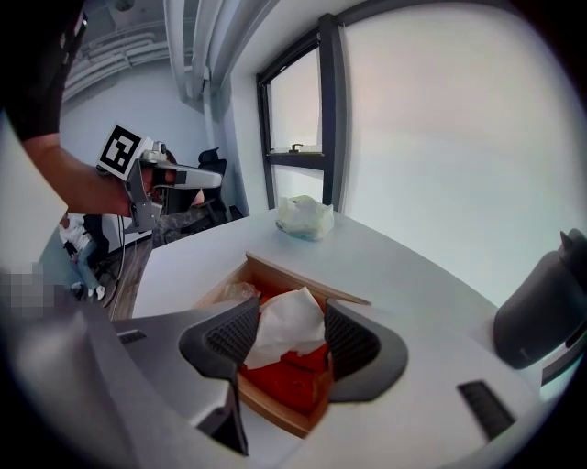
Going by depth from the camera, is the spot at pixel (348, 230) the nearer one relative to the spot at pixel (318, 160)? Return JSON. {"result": true}
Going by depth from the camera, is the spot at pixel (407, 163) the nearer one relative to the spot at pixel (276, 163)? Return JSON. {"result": true}
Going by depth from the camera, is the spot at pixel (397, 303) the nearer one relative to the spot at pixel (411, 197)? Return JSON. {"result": true}
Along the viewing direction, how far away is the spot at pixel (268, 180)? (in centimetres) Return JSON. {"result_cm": 148.7}
